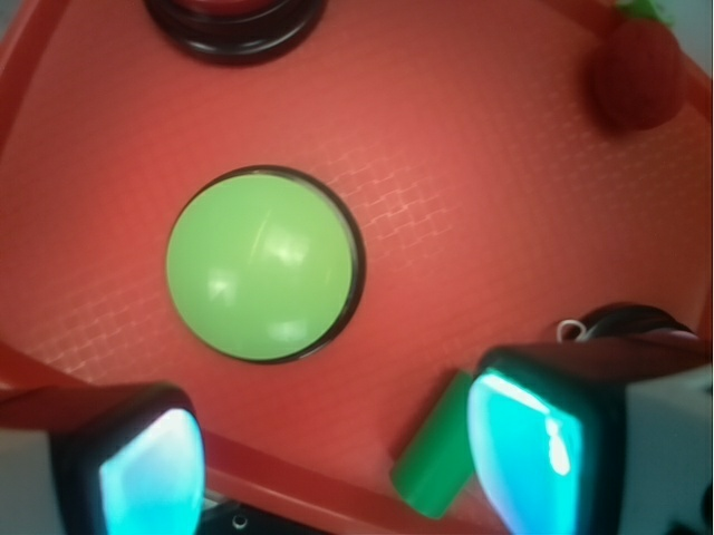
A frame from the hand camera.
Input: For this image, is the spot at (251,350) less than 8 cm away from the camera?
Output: nope
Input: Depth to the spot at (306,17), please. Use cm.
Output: 15.8 cm or so.
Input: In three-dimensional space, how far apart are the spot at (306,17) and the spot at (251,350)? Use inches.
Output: Around 5.7 in.
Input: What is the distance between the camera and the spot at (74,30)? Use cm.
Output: The depth is 16.1 cm.
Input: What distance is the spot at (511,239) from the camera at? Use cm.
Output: I'd say 17.7 cm.
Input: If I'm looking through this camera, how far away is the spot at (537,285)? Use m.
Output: It's 0.179 m away.
